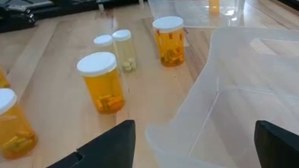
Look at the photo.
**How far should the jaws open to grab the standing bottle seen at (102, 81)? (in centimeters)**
3.9

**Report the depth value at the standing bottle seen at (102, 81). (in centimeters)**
28.0

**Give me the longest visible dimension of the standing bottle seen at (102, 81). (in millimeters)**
75

